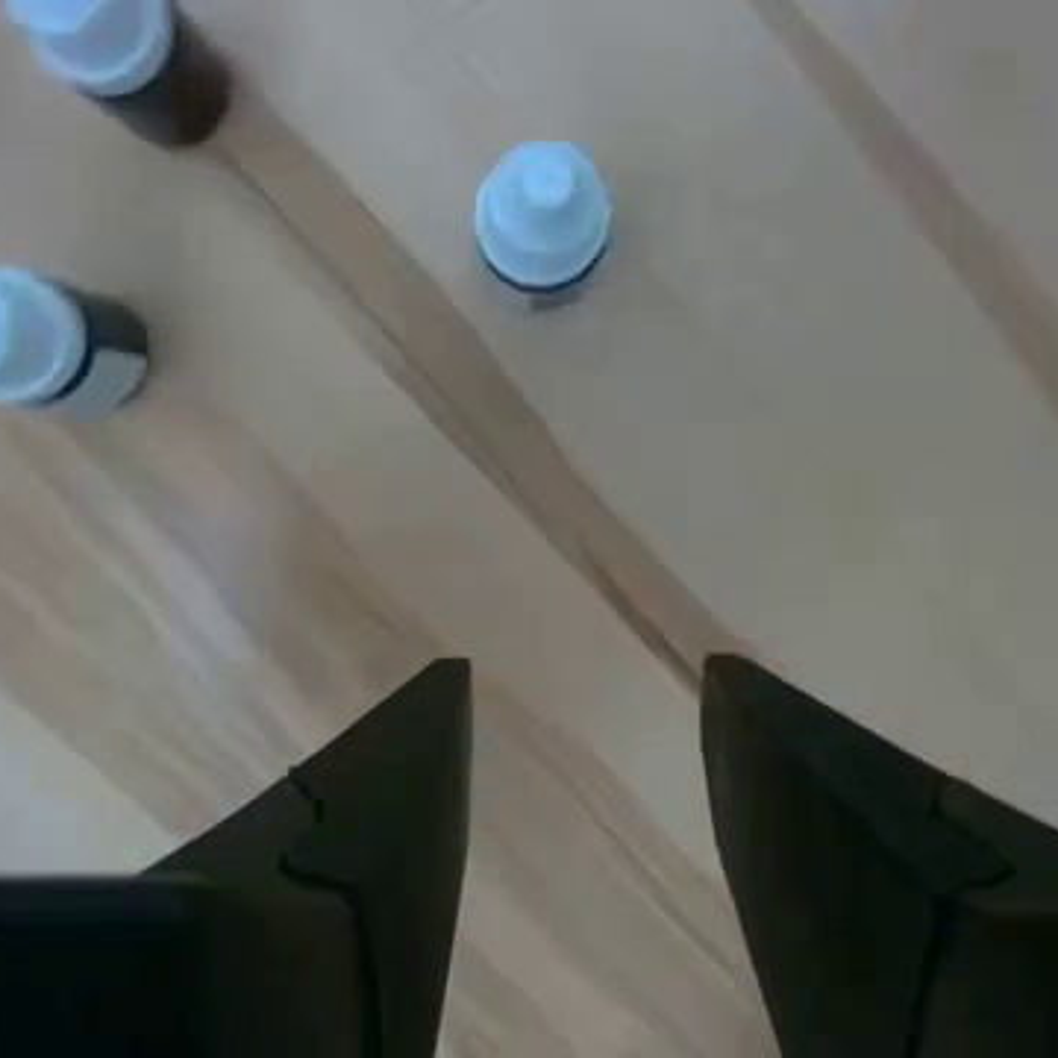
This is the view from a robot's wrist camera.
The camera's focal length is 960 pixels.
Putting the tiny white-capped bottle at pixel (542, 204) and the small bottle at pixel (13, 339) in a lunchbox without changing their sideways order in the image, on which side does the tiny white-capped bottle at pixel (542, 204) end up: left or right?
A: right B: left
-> A: right
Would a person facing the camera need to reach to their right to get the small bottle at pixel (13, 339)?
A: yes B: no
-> A: yes
